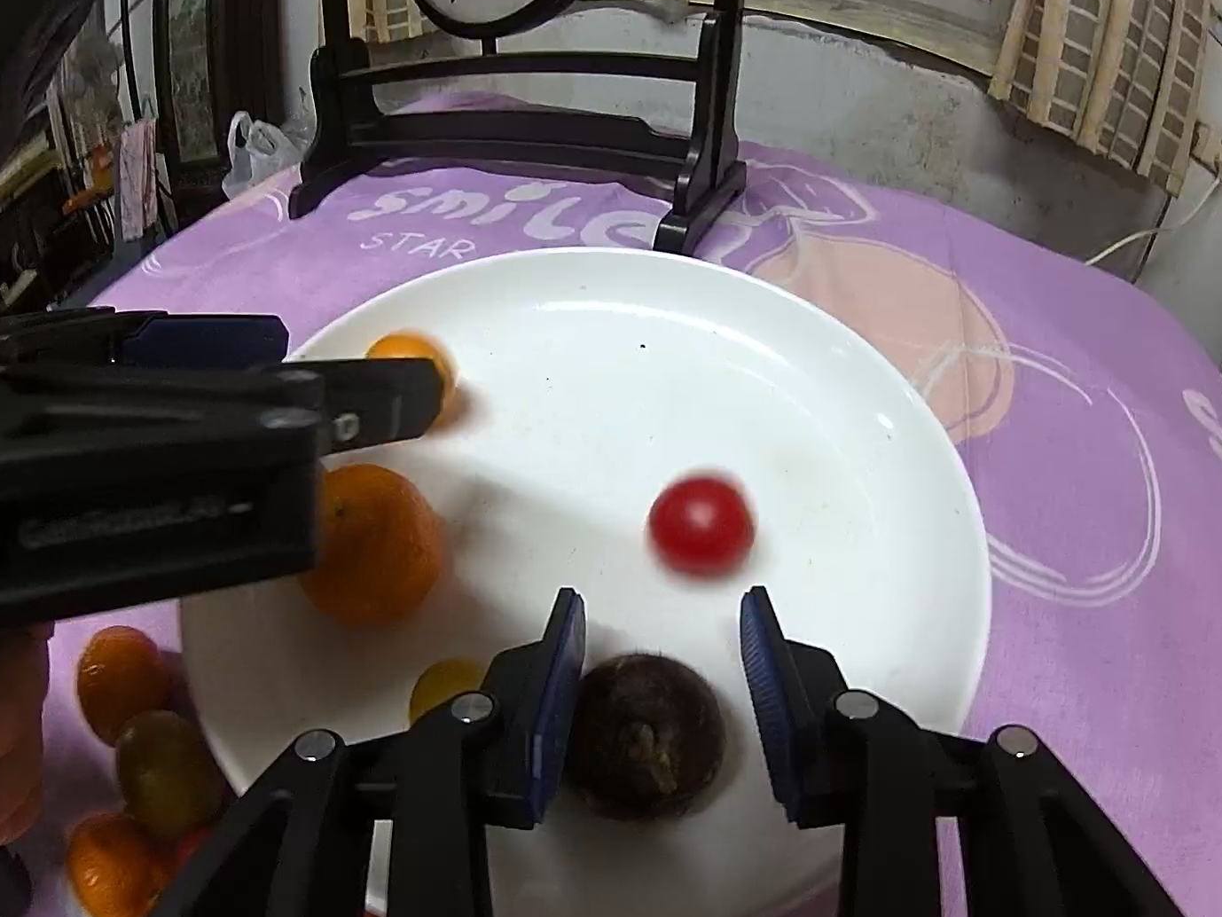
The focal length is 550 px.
A gripper closing on the red tomato at pixel column 700, row 526 needs an opening of about 29 millimeters.
Between the red tomato at pixel column 700, row 526 and the dark brown round fruit at pixel column 647, row 738, the lens is nearest to the dark brown round fruit.
